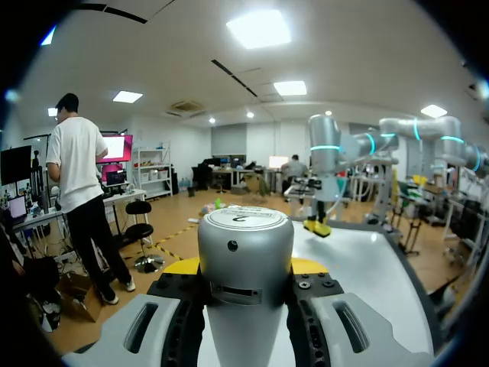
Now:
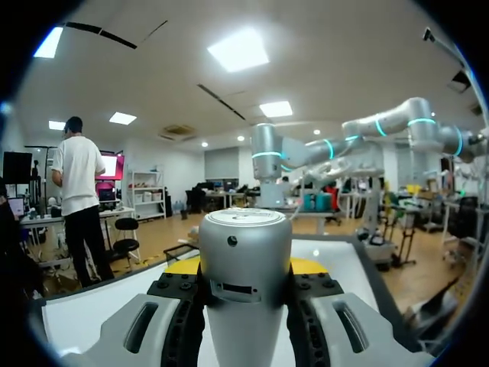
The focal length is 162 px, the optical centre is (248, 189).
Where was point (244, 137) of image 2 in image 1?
[254, 113]
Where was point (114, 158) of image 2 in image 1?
[121, 138]
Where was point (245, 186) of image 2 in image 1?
[253, 163]
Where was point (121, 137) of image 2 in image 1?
[125, 115]
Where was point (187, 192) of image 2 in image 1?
[193, 168]
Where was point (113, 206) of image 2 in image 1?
[122, 190]
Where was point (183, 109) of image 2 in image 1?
[193, 85]
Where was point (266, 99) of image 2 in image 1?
[282, 77]
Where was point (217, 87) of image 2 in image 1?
[231, 63]
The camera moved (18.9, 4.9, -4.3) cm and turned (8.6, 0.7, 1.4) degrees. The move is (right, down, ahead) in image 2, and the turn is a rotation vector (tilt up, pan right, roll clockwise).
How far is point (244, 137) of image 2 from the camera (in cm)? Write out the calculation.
Same point in image 1: (254, 113)
Lens distortion: too large to triangulate
Estimated depth: about 484.9 cm
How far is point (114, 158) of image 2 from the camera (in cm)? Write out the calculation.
Same point in image 1: (121, 138)
Lens distortion: too large to triangulate
Estimated depth: about 164.7 cm
